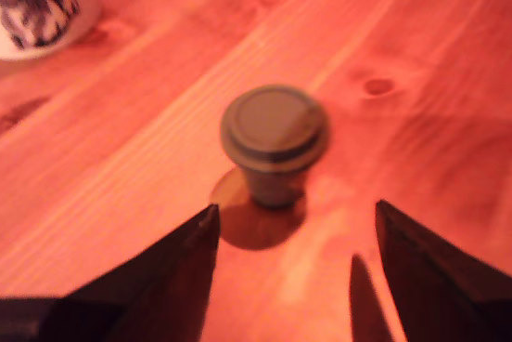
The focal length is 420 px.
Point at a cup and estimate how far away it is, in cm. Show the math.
Position in the image: (273, 127)
Edge pixels: (238, 166), (325, 114)
Apparent span = √((325 − 238)² + (166 − 114)²) = 101 px
Actual span ≈ 3.2 cm
Depth = focal length × actual span / apparent span = 420 × 3.2 / 101 = 13.3 cm
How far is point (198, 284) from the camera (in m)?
0.106
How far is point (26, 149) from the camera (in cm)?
17.5
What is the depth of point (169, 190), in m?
0.162
